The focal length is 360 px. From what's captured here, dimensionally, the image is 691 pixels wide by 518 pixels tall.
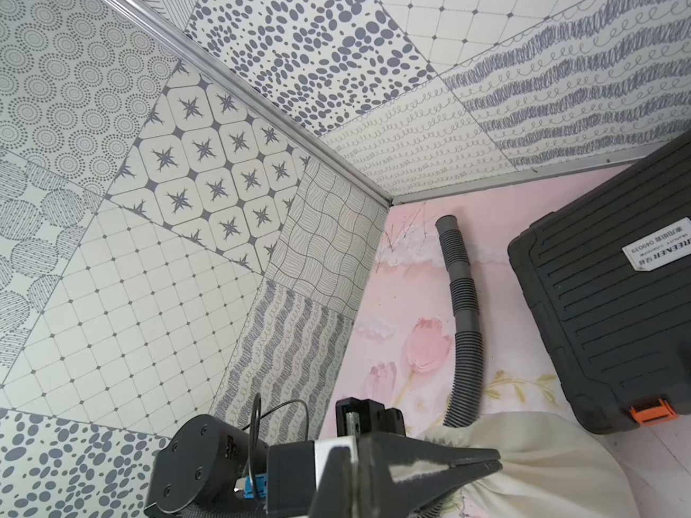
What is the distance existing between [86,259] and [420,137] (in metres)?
0.673

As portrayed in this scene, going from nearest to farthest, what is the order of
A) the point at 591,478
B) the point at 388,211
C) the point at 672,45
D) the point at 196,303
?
the point at 591,478
the point at 672,45
the point at 196,303
the point at 388,211

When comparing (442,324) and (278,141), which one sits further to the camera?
(278,141)

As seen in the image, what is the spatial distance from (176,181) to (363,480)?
0.765 m

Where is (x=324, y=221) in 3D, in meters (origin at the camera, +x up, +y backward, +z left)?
(0.092, -0.942, 0.054)

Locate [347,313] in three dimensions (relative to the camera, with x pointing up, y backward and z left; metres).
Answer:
(-0.140, -0.984, -0.006)

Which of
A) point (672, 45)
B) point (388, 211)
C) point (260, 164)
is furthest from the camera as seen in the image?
point (388, 211)

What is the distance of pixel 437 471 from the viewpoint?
0.790 ft

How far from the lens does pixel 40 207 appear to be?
1.993 ft

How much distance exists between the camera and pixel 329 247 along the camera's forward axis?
0.949m

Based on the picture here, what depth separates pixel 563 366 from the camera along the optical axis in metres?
0.443

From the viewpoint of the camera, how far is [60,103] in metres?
0.626

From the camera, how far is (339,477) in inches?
3.13

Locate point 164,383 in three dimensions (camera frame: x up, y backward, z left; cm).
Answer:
(-23.2, -71.3, 36.1)

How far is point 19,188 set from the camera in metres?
0.591

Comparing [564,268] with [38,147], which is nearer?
[564,268]

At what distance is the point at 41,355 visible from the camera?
604 mm

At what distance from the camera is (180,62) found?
741mm

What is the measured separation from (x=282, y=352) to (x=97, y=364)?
14.53 inches

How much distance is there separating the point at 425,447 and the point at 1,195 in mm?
728

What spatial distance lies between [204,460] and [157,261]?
0.563 m

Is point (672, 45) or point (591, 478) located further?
point (672, 45)

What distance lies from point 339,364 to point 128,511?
522 mm
